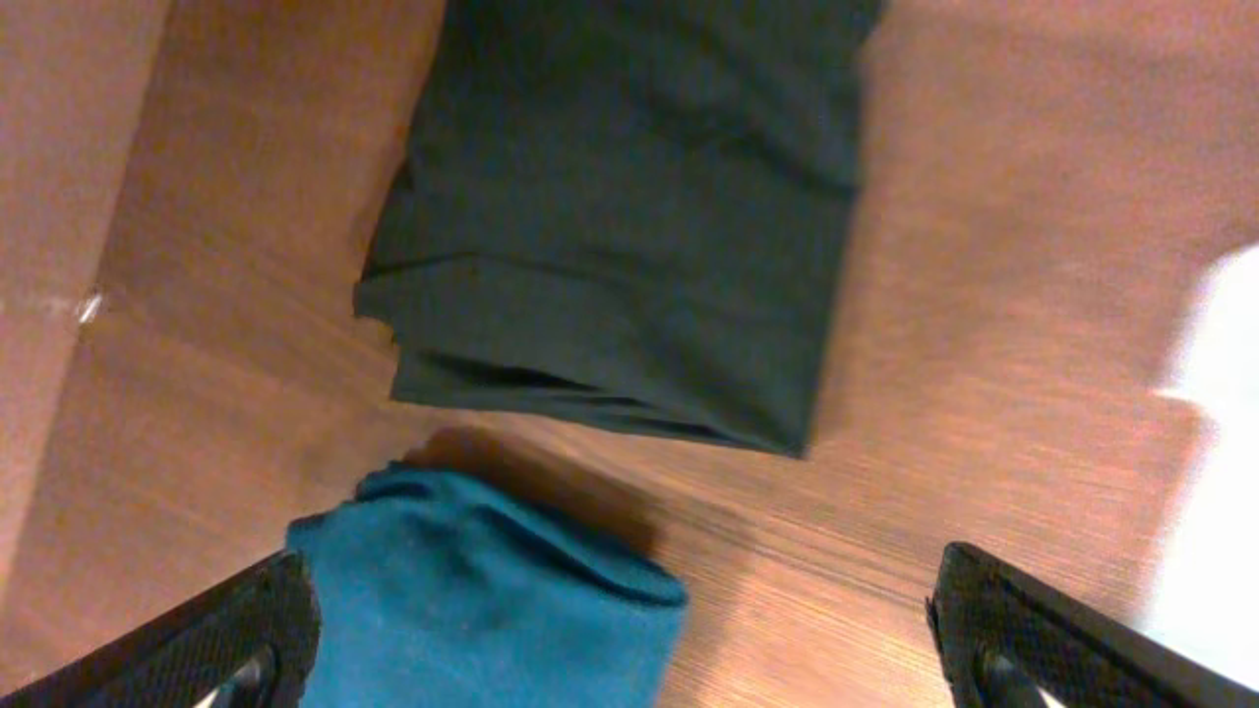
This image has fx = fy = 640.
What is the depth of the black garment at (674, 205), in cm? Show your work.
Actual size ~ 20.5 cm
Endpoints: (401, 168), (845, 229)
Apparent size = sqrt((845 - 401)**2 + (229 - 168)**2) = 448 px
Depth = focal length * actual size / apparent size = 640 * 20.5 / 448 = 29.3 cm
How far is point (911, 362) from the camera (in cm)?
28.8
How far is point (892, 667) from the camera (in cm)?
28.7
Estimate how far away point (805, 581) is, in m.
0.30
